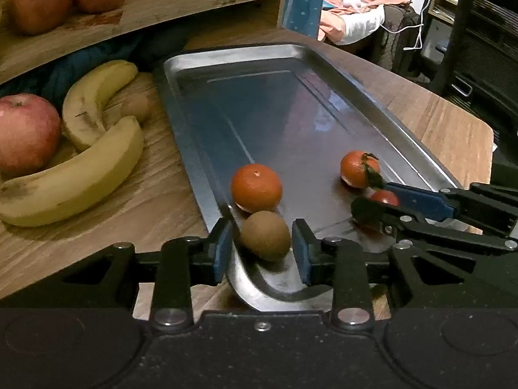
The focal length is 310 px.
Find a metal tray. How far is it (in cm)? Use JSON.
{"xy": [274, 105], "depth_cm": 30.2}
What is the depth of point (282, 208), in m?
0.210
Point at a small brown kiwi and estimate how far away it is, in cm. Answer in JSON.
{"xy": [264, 232], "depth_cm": 16.5}
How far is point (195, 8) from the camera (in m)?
0.329
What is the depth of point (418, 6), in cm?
179.9
